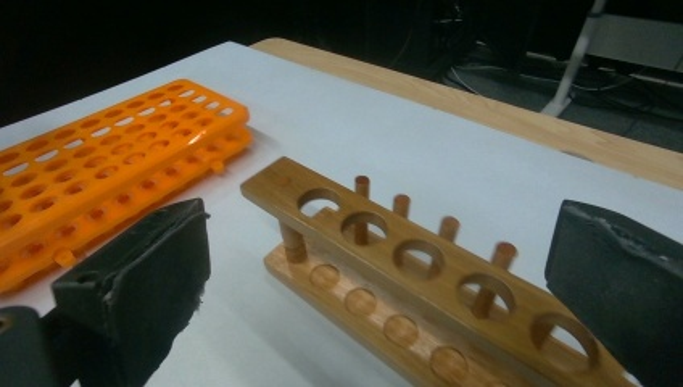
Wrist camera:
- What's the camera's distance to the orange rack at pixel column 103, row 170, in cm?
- The camera sees the orange rack at pixel column 103, row 170 at a depth of 27.7 cm.
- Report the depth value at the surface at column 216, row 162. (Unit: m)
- In camera coordinates, the surface at column 216, row 162 has a depth of 0.327 m.
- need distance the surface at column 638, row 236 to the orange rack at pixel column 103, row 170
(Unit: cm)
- Between the surface at column 638, row 236 and the orange rack at pixel column 103, row 170, the distance is 32.5 cm.
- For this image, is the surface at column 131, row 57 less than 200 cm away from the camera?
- yes
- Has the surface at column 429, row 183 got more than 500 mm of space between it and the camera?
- no
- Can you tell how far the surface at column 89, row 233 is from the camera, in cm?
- The depth of the surface at column 89, row 233 is 26.6 cm.
